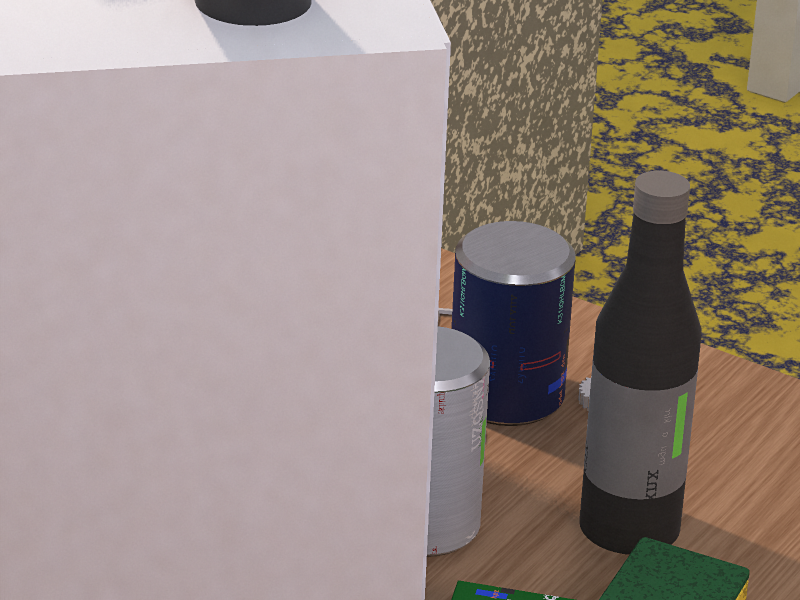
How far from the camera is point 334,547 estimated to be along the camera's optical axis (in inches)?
51.44

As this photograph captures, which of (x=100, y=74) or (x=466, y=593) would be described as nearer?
(x=100, y=74)

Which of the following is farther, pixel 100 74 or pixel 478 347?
pixel 478 347

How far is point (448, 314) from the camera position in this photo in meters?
1.748

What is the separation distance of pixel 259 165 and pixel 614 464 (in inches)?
15.72

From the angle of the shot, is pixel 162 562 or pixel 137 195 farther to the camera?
pixel 162 562

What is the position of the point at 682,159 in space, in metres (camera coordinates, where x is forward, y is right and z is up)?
(3.514, 0.379, 0.188)

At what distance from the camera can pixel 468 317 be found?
160.9cm

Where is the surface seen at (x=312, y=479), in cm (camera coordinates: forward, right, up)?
(128.2, -4.3, -8.8)

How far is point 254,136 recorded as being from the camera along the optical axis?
3.860 ft

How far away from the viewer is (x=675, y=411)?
4.868 feet

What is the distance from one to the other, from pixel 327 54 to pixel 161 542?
27.1 cm

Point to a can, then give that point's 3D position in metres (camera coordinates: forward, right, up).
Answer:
(517,314), at (1.593, 0.071, -0.009)

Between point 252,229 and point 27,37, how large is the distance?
0.439 ft

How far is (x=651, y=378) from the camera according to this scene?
1.466 metres

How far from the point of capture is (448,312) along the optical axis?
5.733 feet

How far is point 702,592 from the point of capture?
1.445 metres

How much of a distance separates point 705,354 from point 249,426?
536mm
